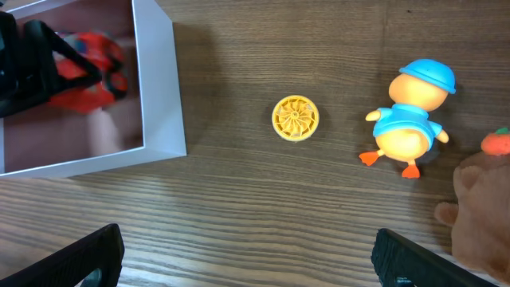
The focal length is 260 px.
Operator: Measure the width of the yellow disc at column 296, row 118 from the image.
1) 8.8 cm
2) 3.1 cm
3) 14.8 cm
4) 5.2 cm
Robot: 4) 5.2 cm
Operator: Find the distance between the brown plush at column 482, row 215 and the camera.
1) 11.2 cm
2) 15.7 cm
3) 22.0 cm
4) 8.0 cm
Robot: 3) 22.0 cm
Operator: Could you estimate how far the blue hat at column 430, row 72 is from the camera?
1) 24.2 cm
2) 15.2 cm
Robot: 1) 24.2 cm
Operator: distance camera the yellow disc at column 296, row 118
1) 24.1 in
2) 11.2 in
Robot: 2) 11.2 in
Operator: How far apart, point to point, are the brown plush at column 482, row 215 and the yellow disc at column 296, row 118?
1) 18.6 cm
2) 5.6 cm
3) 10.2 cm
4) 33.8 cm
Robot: 1) 18.6 cm
